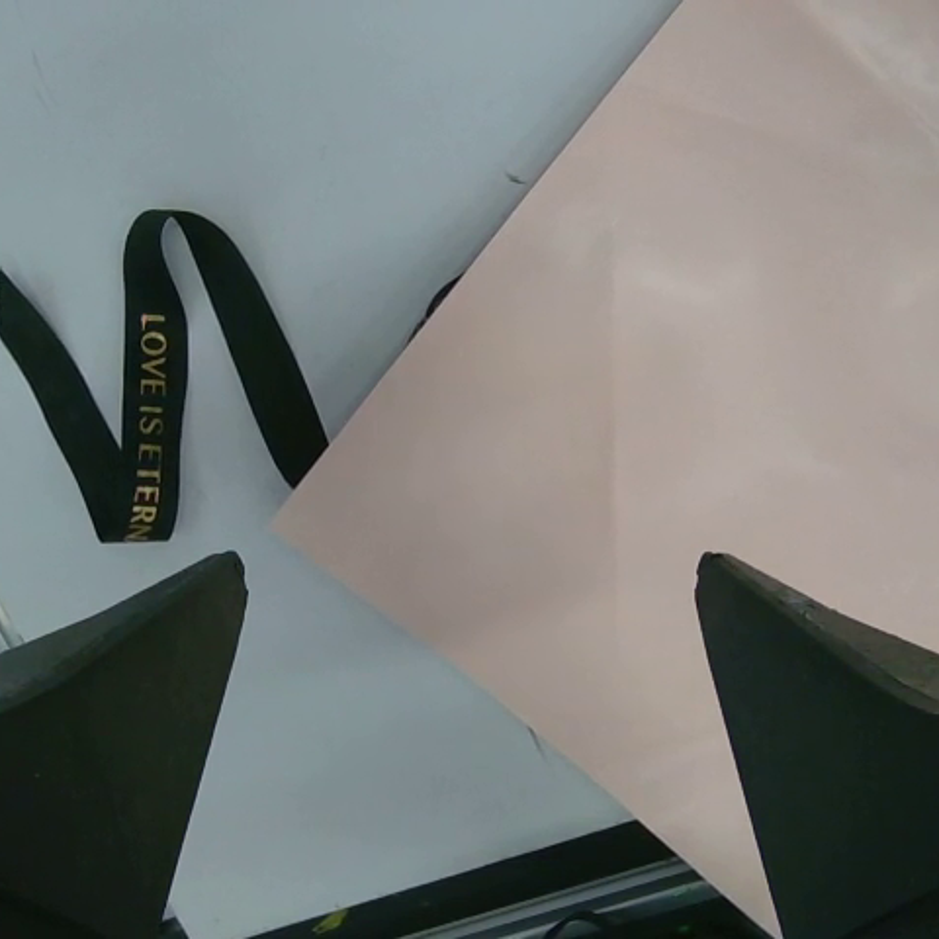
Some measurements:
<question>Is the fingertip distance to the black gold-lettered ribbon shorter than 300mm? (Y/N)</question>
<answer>Y</answer>
